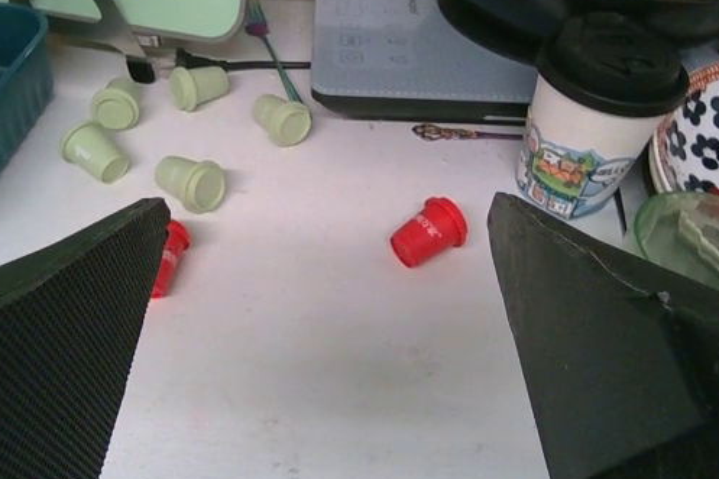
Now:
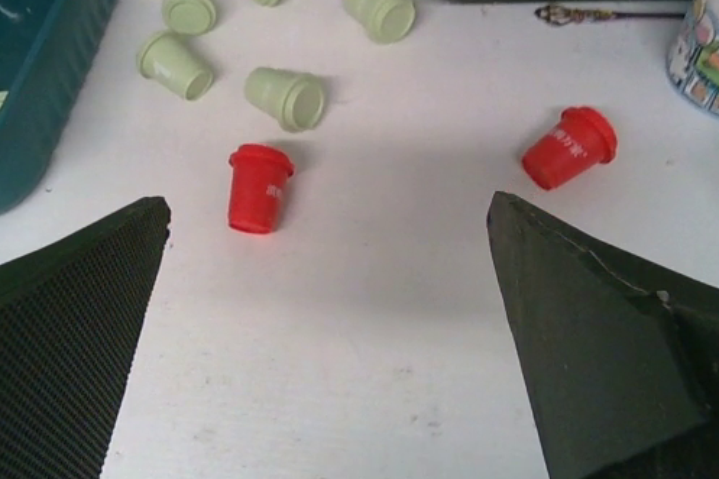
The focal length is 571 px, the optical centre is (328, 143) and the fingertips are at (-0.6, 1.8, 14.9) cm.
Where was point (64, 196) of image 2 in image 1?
out of view
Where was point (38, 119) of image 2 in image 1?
out of view
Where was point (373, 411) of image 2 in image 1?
[239, 458]
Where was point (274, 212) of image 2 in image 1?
[168, 278]
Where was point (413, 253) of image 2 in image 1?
[291, 319]
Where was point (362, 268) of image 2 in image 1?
[243, 330]
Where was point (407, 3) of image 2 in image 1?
[304, 113]
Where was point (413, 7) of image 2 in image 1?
[309, 117]
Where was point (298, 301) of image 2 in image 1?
[181, 358]
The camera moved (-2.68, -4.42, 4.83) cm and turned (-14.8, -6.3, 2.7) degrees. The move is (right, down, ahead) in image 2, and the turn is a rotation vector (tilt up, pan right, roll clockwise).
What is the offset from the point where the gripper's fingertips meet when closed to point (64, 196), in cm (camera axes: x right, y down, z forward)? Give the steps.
Match in image 1: out of view, so can't triangulate
Estimated depth: about 33.6 cm
Right of the camera: about -15.7 cm
Down from the camera: about 3.1 cm
From the fingertips = (right, down, depth) - fingertips = (-15.7, 3.1, 33.6) - (-0.6, 1.8, 14.9) = (-15.1, 1.3, 18.7) cm
If I closed now, would that point be between the fingertips? no
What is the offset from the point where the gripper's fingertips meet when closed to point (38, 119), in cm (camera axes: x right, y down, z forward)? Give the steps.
Match in image 1: out of view, so can't triangulate
Estimated depth: about 32.5 cm
Right of the camera: about -16.7 cm
Down from the camera: about -1.4 cm
From the fingertips = (right, down, depth) - fingertips = (-16.7, -1.4, 32.5) - (-0.6, 1.8, 14.9) = (-16.1, -3.2, 17.6) cm
If I closed now, would that point be between the fingertips? no
